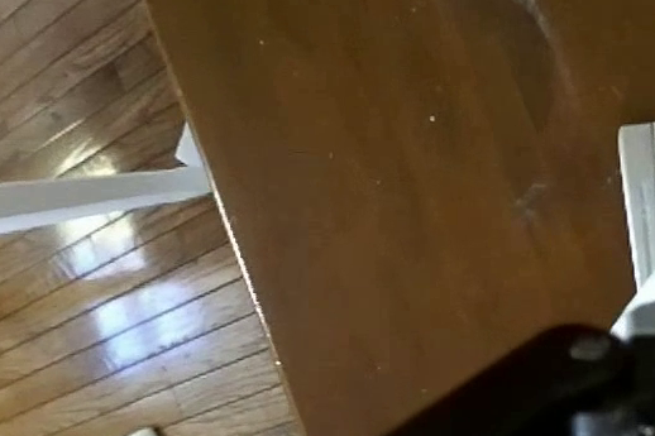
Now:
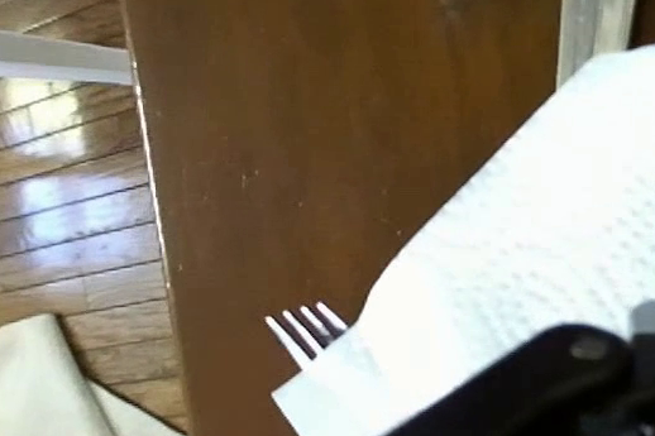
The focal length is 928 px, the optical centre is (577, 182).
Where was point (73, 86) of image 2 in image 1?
[128, 212]
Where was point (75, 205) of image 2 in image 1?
[152, 321]
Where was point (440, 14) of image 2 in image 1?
[518, 213]
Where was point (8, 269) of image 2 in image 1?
[101, 393]
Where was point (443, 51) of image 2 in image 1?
[526, 244]
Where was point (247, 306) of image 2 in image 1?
out of view
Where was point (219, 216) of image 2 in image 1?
[353, 407]
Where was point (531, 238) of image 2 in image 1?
hidden
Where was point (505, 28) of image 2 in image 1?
[578, 220]
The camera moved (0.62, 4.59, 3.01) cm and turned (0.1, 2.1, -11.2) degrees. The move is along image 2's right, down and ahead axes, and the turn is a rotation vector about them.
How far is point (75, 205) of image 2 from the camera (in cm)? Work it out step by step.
Same point in image 1: (152, 321)
Lens distortion: small
Without the rotation = (152, 321) rotated by (-0.1, -2.1, 11.2) degrees = (91, 235)
Parallax in y = 235 − 205 = 30 px
Pixels from centre = 235 − 182 = 53 px
Depth = (focal length × move down − pixels from centre × move ahead) / parallax = (928 × 4.59 − 53 × 3.01) / 30 = (4259.52 − 159.53) / 30 = 4099.99 / 30 = 136.7 cm
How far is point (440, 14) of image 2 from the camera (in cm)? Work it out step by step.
Same point in image 1: (518, 213)
Lens distortion: small
Without the rotation = (518, 213) rotated by (-0.1, -2.1, 11.2) degrees = (479, 199)
Parallax in y = 199 − 14 = 185 px
Pixels from centre = 199 − 182 = 17 px
Depth = (focal length × move down − pixels from centre × move ahead) / parallax = (928 × 4.59 − 17 × 3.01) / 185 = (4259.52 − 51.17) / 185 = 4208.35 / 185 = 22.7 cm
